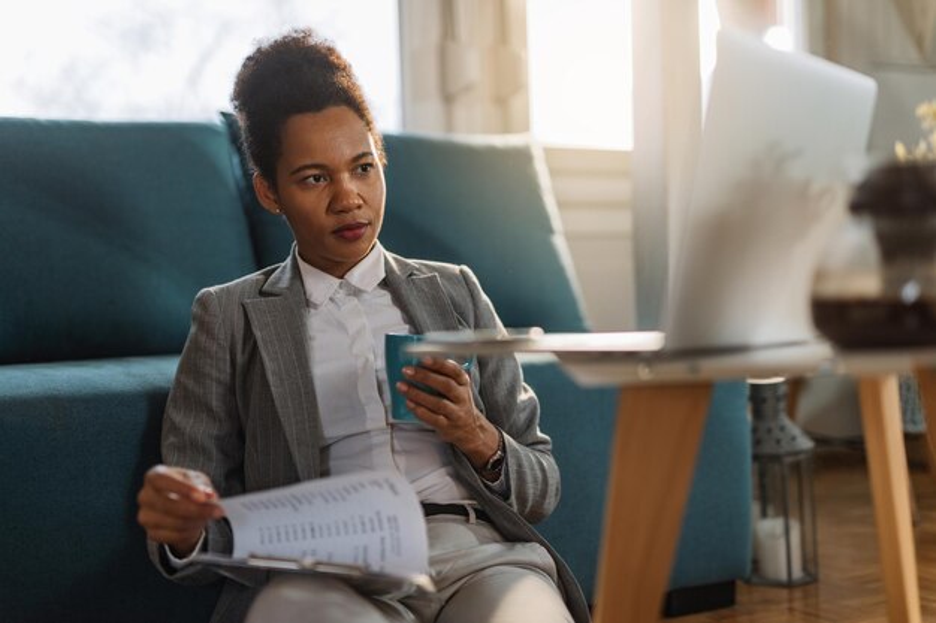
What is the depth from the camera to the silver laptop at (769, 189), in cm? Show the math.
Edges: (799, 52), (745, 347)
True span parallel to the image plane ≈ 23.6 cm
Span in pixels = √((799 − 745)² + (347 − 52)²) = 300 px
Focal length ≈ 1230 px
Depth = focal length × true span ÷ span in pixels = 1230 × 23.6 ÷ 300 = 96.8 cm
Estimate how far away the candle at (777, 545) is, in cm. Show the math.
Edges: (779, 516), (779, 582)
True span parallel to the image plane ≈ 13.0 cm
Span in pixels = 582 − 516 = 66 px
Depth = focal length × true span ÷ span in pixels = 1230 × 13.0 ÷ 66 = 242.3 cm
